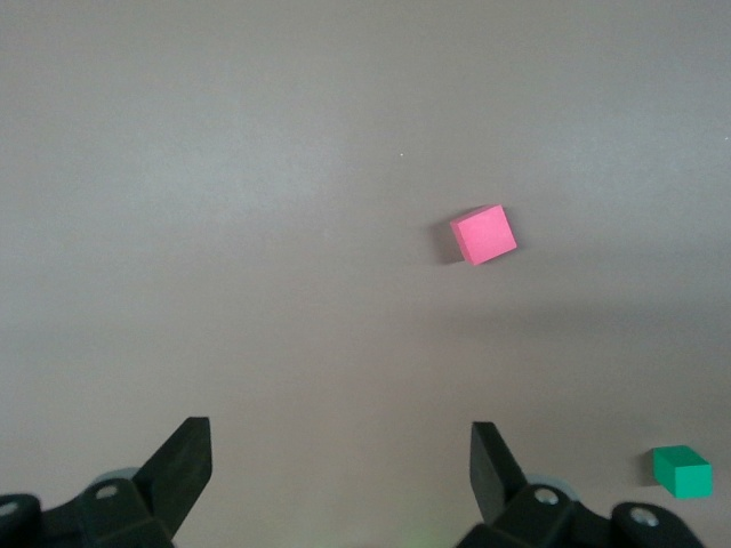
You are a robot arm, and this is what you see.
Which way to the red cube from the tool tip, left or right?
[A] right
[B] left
A
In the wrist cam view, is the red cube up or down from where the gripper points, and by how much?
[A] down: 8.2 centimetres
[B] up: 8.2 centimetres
B
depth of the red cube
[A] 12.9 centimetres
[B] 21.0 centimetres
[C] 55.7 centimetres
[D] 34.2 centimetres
C
